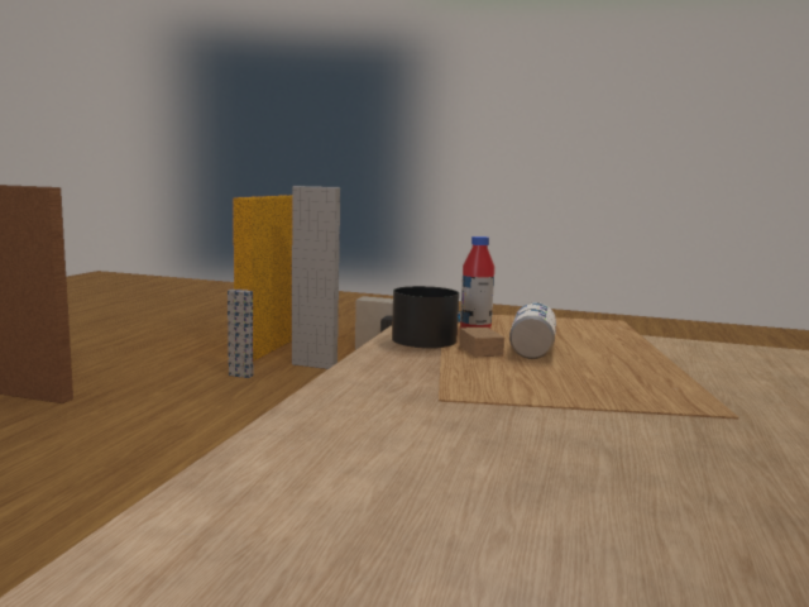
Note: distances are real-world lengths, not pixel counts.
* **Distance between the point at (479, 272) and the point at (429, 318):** 0.16 metres
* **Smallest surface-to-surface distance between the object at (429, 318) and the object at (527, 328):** 0.09 metres
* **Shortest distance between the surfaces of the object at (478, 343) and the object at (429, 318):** 0.01 metres
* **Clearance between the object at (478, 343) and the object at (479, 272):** 0.08 metres
